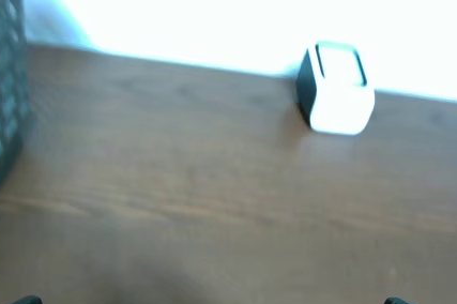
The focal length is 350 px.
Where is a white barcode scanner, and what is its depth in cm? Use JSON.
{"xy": [336, 94], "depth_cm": 47.1}
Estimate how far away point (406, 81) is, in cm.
65.2
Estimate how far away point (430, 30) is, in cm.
58.5
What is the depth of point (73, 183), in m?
0.354
